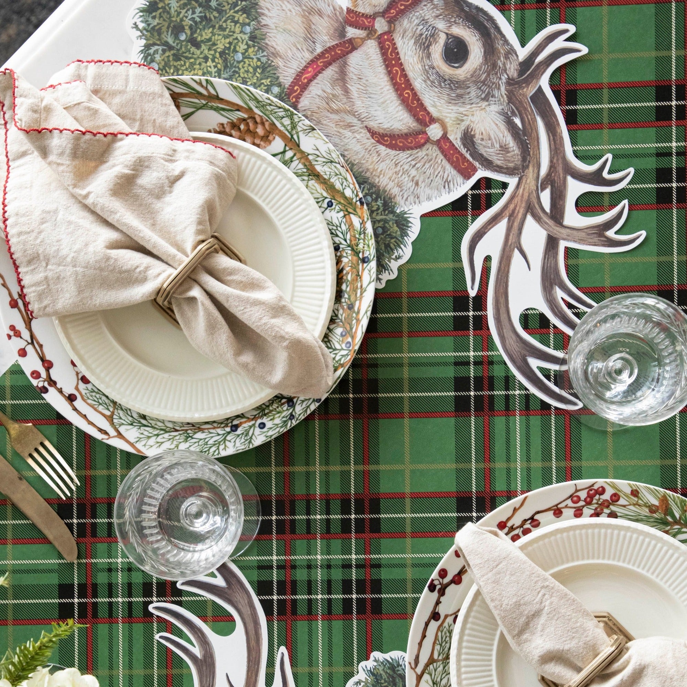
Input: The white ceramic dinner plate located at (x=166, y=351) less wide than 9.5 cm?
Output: nope
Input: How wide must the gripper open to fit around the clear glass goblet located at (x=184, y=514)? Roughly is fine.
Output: 9 cm
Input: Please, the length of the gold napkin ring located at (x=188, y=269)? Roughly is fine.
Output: 6 cm
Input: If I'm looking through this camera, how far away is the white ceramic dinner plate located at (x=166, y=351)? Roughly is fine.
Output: 70 cm
